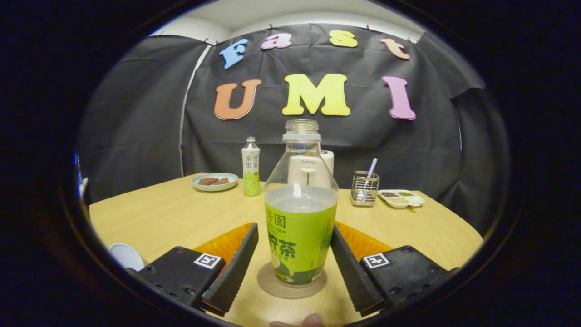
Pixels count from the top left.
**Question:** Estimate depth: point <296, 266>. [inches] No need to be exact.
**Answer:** Around 4 in.

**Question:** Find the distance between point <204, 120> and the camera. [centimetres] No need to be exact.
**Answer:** The depth is 76 cm.

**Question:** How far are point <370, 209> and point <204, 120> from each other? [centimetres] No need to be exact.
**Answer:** They're about 100 cm apart.

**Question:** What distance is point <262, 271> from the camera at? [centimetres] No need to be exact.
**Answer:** It's 15 cm away.

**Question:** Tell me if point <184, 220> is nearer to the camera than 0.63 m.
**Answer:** Yes.

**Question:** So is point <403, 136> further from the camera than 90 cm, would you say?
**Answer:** No.

